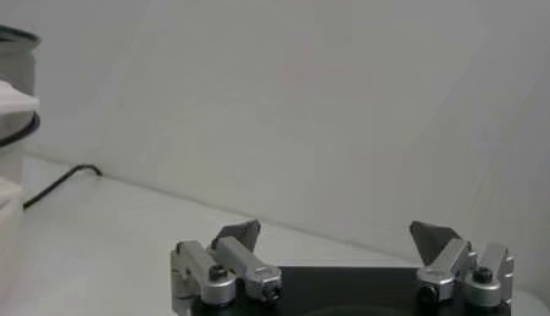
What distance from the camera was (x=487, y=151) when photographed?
476 mm

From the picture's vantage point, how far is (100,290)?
0.408 m

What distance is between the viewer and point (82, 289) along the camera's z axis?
1.327ft

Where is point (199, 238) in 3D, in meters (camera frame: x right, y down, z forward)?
(-0.093, 0.101, 0.524)

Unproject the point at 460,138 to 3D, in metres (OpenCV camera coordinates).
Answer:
(0.235, -0.024, 0.482)

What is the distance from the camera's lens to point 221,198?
60.9 centimetres

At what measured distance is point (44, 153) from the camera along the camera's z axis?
700 millimetres

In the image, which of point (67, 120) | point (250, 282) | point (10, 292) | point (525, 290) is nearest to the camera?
point (250, 282)

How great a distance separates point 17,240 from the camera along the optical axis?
37.9 cm

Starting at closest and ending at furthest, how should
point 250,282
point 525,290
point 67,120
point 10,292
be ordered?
point 250,282, point 10,292, point 525,290, point 67,120

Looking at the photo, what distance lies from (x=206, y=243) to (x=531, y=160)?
417 mm

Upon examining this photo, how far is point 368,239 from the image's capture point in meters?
0.554

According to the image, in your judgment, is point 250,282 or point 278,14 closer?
point 250,282

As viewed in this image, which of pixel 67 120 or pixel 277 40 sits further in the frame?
pixel 67 120

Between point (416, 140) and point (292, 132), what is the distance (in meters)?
0.167

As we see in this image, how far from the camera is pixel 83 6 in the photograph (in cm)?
61.5

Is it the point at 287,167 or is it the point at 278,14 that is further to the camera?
the point at 287,167

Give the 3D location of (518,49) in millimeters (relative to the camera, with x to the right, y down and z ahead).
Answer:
(288, -128, 436)

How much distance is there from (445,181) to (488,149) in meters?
0.066

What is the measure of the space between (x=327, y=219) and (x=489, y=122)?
9.85 inches

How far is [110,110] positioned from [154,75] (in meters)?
0.097

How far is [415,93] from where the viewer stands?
48.5cm

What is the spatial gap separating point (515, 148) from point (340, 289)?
1.376 feet
